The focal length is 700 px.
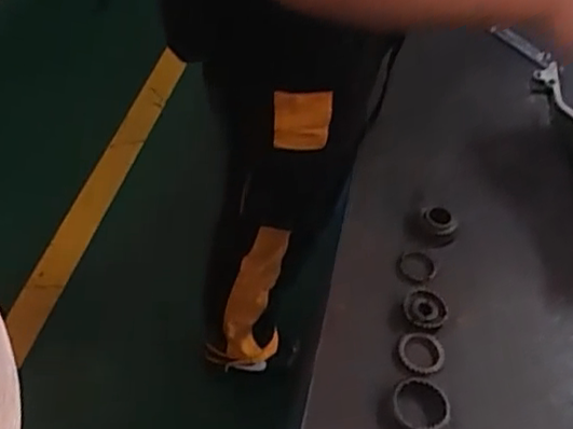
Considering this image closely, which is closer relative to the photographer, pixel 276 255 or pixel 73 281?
pixel 276 255

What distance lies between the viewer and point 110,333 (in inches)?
66.92

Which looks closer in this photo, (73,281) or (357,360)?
(357,360)

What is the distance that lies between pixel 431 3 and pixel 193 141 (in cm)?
48.8

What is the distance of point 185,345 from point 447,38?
960 millimetres

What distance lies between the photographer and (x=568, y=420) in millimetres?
860

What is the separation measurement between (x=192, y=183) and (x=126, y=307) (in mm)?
492

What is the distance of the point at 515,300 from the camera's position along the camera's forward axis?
0.904m

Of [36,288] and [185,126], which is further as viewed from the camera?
[36,288]

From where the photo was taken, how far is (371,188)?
1.147 metres

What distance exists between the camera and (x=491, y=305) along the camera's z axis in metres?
0.881

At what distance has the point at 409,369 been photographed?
85.4 centimetres

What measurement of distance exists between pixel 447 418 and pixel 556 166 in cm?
49.4

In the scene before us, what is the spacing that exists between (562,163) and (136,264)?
0.951m

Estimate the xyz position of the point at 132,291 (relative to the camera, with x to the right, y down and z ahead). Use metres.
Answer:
(-0.370, 0.185, 1.664)

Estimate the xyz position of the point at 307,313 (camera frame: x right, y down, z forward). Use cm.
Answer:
(4.2, 20.2, 143.8)

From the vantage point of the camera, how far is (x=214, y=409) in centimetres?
164.2

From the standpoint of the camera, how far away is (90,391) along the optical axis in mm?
1723

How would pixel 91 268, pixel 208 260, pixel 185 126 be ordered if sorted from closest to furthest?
1. pixel 185 126
2. pixel 208 260
3. pixel 91 268

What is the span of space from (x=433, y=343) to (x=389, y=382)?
0.078m

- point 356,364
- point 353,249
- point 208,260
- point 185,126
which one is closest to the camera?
point 356,364

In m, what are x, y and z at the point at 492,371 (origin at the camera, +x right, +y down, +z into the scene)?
(0.257, 0.196, 0.888)

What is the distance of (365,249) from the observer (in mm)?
987
